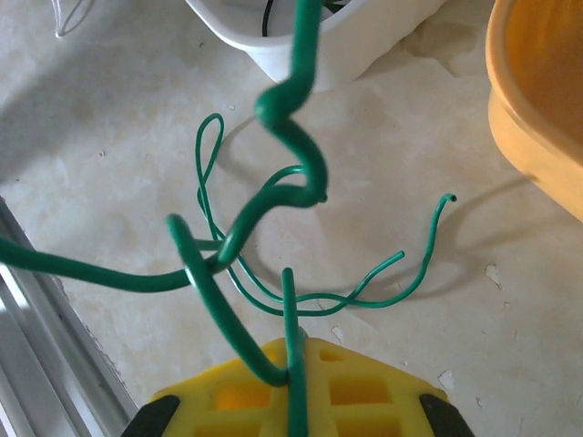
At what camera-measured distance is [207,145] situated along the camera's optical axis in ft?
0.764

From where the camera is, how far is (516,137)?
138mm

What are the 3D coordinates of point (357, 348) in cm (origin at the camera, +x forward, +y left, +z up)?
(18.2, -3.4, -6.4)

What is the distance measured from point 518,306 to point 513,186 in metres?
0.057

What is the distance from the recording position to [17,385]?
24.9 cm

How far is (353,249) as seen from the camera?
0.191 metres

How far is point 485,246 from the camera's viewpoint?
0.172 meters

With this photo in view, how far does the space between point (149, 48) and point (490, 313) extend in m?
0.280

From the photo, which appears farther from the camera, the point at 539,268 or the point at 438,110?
the point at 438,110

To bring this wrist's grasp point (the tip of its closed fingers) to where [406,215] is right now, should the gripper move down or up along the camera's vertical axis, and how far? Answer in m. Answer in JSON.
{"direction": "up", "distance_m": 0.039}

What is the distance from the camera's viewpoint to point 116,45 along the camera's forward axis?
27.6 centimetres

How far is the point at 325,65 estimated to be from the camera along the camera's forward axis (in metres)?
0.178

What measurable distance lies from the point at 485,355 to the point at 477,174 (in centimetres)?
8.7

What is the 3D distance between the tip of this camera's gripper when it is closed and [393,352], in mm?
101

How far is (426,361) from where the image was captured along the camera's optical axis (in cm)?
17.1

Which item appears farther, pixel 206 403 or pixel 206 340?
pixel 206 340

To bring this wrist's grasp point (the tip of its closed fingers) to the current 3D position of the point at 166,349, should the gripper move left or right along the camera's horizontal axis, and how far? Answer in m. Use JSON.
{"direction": "left", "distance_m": 0.077}

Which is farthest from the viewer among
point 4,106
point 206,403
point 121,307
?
point 4,106

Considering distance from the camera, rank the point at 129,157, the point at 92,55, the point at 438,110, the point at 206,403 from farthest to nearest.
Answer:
the point at 92,55 > the point at 129,157 > the point at 438,110 > the point at 206,403

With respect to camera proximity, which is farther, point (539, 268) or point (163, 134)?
point (163, 134)

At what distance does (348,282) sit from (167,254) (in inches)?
4.58

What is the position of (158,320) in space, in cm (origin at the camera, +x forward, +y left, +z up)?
(22.1, 8.2, -6.0)

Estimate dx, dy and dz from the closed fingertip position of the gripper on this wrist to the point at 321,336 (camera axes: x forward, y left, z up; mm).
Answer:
(96, -15, -25)

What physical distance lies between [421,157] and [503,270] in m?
0.069

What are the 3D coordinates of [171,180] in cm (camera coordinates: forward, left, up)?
(23.7, 7.9, 2.8)

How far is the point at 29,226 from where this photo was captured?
0.271 m
